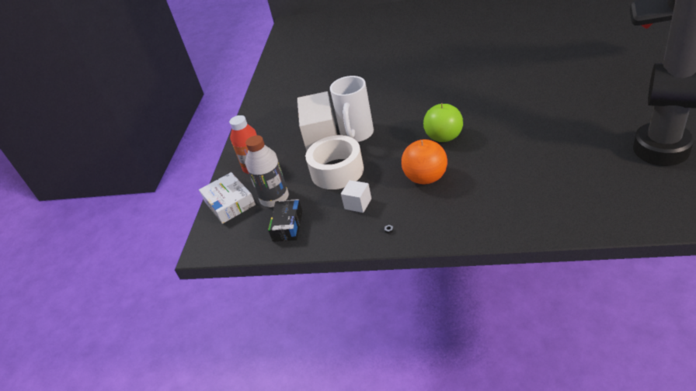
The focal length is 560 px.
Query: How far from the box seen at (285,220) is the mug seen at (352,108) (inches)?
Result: approx. 10.7 inches
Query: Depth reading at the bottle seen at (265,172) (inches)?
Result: approx. 38.3 inches
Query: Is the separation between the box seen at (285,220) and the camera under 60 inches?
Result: yes
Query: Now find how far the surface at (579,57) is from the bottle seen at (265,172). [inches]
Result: approx. 29.1 inches
